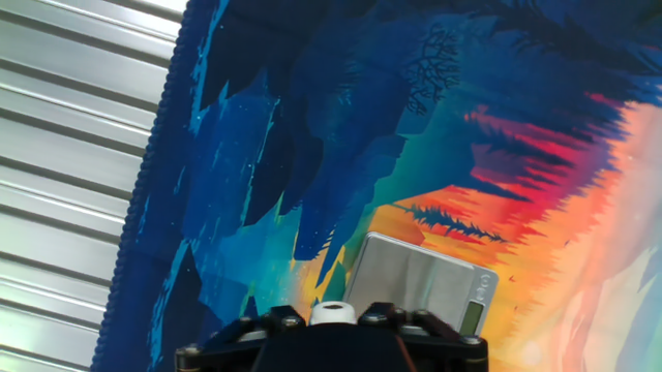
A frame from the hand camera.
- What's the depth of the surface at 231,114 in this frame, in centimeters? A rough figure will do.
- about 38 cm
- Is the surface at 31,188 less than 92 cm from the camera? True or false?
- true
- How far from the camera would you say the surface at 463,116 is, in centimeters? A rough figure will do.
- about 39 cm
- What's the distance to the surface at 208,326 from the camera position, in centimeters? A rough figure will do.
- about 39 cm
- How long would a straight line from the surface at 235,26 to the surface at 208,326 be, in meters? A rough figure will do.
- about 0.24 m
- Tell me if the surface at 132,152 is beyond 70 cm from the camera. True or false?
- false
